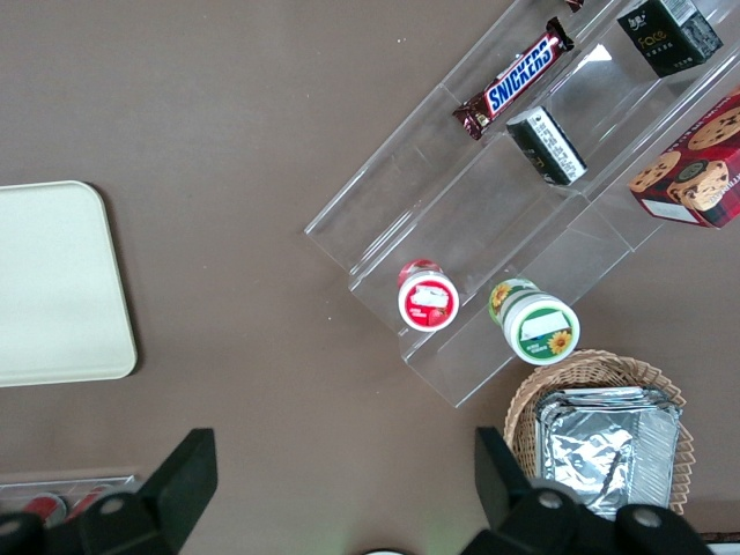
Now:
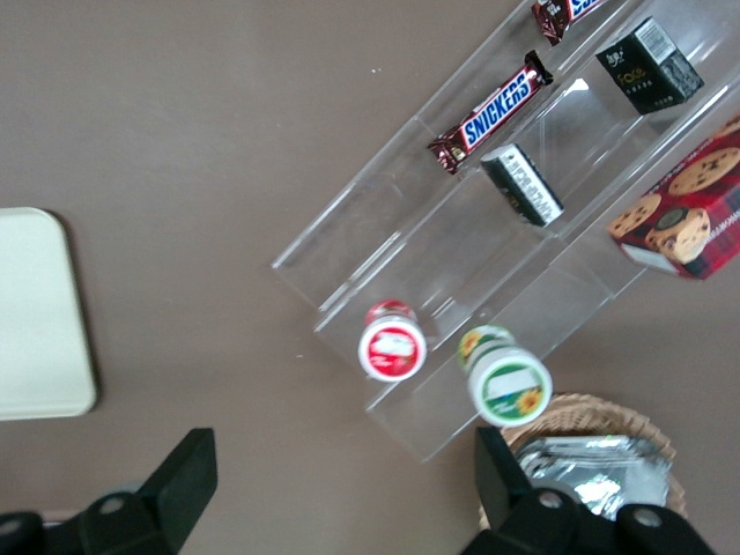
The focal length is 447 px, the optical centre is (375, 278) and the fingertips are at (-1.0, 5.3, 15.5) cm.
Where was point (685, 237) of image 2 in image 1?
[704, 187]
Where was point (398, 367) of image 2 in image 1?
[434, 317]
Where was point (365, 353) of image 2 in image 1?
[404, 305]
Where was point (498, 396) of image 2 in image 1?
[532, 337]
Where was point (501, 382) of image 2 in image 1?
[534, 324]
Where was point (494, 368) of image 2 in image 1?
[527, 312]
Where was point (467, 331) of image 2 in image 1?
[496, 284]
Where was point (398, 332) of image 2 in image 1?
[433, 285]
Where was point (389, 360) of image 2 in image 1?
[425, 311]
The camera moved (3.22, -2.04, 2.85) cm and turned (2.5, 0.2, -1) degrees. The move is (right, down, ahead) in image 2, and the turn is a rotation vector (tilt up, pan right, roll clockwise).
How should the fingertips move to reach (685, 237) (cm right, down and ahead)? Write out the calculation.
Same point in image 1: (704, 187)
Lens distortion: small
Without the rotation = (704, 187) rotated by (-2.5, -0.2, 1) degrees = (700, 213)
Disparity in y = 213 - 237 = -24 px
Pixels from centre = 213 - 278 = -65 px
Depth = (focal length * move down - pixels from centre * move ahead) / disparity = (447 * (-2.04) - (-65) * 2.85) / (-24) = (-911.88 - (-185.25)) / (-24) = -726.63 / (-24) = 30.3 cm
Right of the camera: about 21.3 cm
Down from the camera: about -2.8 cm
Offset = (right, down, depth) - fingertips = (21.3, -2.8, 30.3) - (-1.0, 5.3, 15.5) = (22.3, -8.1, 14.8) cm
Between the fingers? no
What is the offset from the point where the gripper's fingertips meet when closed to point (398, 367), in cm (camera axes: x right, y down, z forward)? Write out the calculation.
Same point in image 1: (434, 317)
Lens distortion: small
Without the rotation = (434, 317) rotated by (-2.5, -0.2, 1) degrees = (432, 338)
Disparity in x = 432 - 398 = 34 px
Pixels from centre = 432 - 375 = 57 px
Depth = (focal length * move right - pixels from centre * move ahead) / disparity = (447 * 3.22 - 57 * 2.85) / 34 = (1439.34 - 162.45) / 34 = 1276.89 / 34 = 37.6 cm
Right of the camera = (x - centre x) * depth / focal length = (398 - 375) * 37.6 / 447 = 1.9 cm
Down from the camera = (y - centre y) * depth / focal length = (367 - 278) * 37.6 / 447 = 7.5 cm
Offset = (right, down, depth) - fingertips = (1.9, 7.5, 37.6) - (-1.0, 5.3, 15.5) = (2.9, 2.2, 22.1) cm
Between the fingers? no
